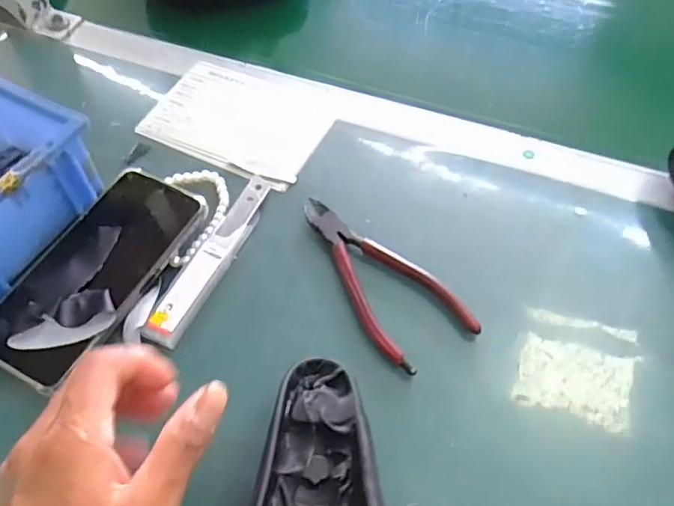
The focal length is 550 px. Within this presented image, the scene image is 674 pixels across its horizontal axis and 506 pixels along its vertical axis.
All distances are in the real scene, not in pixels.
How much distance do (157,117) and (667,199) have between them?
1.434 feet

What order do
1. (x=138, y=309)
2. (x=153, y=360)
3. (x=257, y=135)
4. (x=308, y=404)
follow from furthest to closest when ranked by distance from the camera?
(x=257, y=135), (x=138, y=309), (x=308, y=404), (x=153, y=360)

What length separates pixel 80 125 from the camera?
37.7cm

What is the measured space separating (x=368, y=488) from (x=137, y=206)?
25.9 centimetres

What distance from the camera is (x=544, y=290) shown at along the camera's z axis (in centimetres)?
39.7

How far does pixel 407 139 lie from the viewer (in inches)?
19.23

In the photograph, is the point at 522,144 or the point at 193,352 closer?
the point at 193,352

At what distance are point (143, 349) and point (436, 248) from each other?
0.782ft

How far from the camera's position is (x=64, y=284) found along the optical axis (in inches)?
14.44

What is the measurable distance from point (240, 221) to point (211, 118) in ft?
0.403

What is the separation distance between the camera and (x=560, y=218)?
43.1 centimetres

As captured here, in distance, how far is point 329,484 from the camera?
287 millimetres

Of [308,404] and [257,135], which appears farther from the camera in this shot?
[257,135]

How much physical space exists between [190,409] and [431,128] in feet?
1.140

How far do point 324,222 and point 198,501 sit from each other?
204 mm

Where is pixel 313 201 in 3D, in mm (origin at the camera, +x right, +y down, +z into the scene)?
(-18, -40, 427)

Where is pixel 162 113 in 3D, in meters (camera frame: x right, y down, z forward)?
(-0.157, -0.125, 0.492)

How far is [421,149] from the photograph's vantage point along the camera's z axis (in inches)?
18.93

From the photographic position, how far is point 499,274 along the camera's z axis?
16.03 inches

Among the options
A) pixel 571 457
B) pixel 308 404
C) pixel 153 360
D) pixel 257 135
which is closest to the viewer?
pixel 153 360

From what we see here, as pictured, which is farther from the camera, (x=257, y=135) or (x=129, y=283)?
(x=257, y=135)

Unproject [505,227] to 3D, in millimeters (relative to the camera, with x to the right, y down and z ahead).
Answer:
(132, -20, 429)

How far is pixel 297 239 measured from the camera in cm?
41.7
